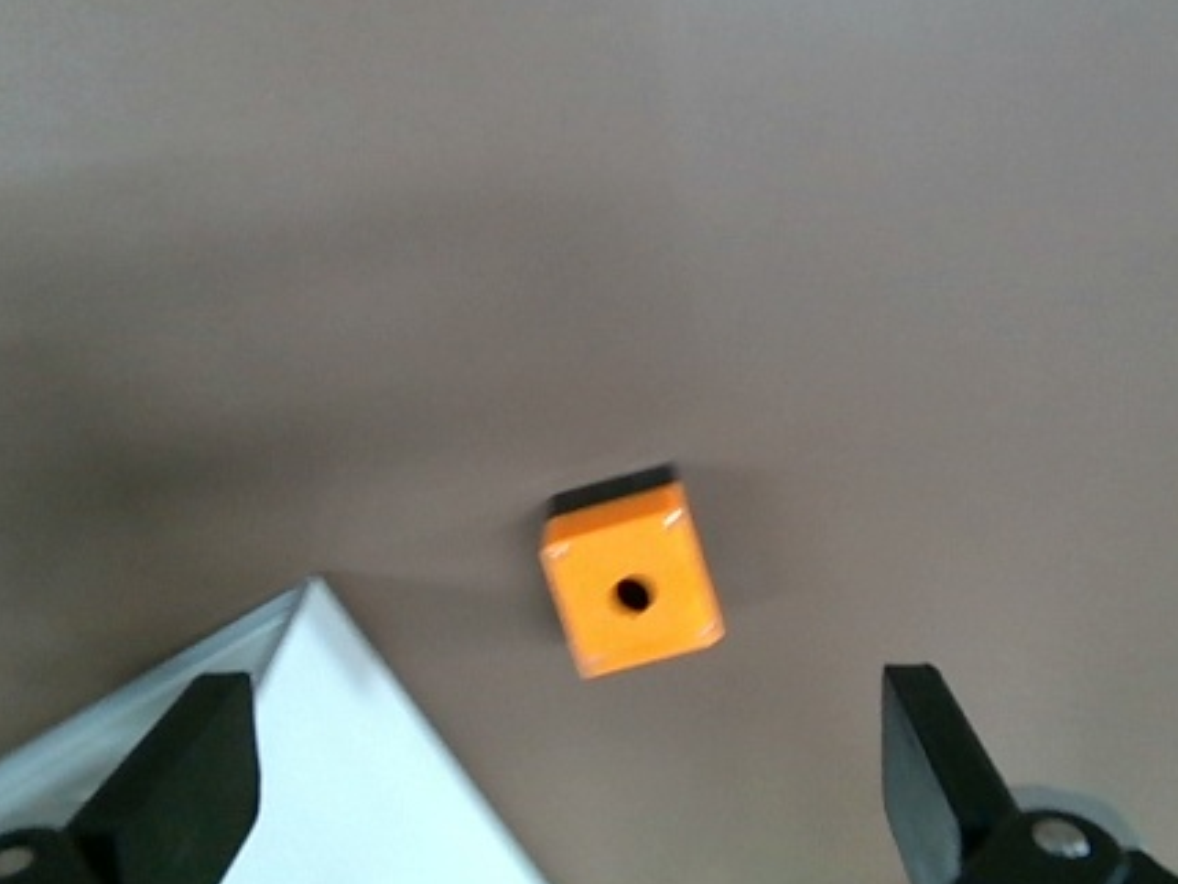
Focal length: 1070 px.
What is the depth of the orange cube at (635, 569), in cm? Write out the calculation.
Real span ≈ 7.7 cm
Opposite edges: (554, 594), (701, 550)
Span in pixels = sqrt((701 - 554)^2 + (594 - 550)^2) = 153 px
Distance from the camera = focal length * real span / span in pixels = 1070 * 7.7 / 153 = 53.8 cm
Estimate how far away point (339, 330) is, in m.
0.557
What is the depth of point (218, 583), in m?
0.589
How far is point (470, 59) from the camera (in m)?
0.527
